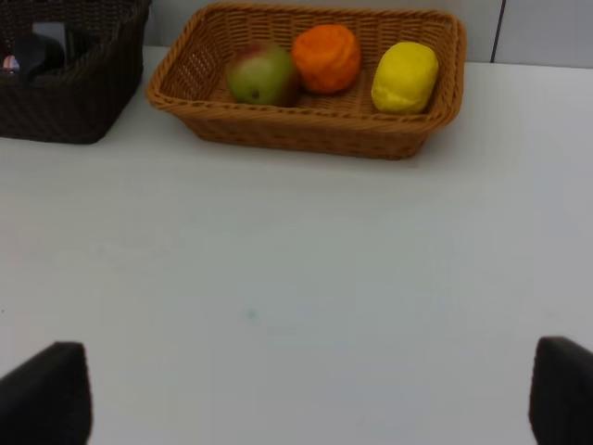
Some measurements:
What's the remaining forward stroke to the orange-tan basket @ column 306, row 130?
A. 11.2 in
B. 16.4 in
B
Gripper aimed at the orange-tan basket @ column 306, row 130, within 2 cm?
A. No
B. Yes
A
